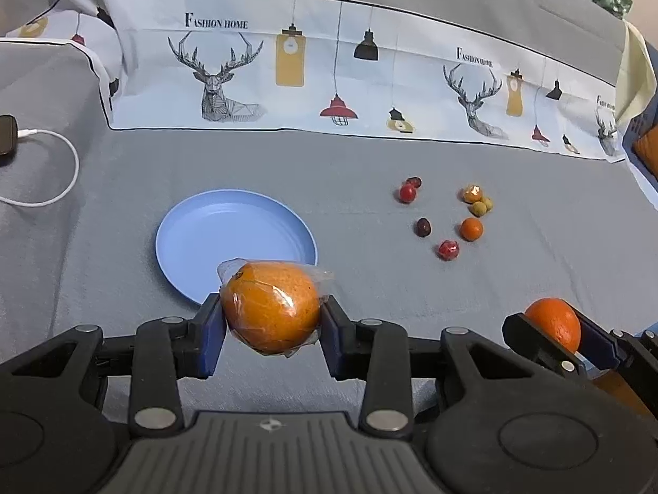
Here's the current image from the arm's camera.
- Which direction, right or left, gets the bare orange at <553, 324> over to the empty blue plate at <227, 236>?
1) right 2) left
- 2
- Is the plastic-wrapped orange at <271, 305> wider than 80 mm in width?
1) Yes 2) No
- 2
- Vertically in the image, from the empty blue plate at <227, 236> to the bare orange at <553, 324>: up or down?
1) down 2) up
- 1
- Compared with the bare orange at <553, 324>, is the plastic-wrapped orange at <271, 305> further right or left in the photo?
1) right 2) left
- 2
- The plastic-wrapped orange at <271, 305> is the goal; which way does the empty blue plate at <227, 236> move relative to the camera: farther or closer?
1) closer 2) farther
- 1
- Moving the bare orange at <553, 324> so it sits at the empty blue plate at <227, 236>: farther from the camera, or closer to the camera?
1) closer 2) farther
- 2
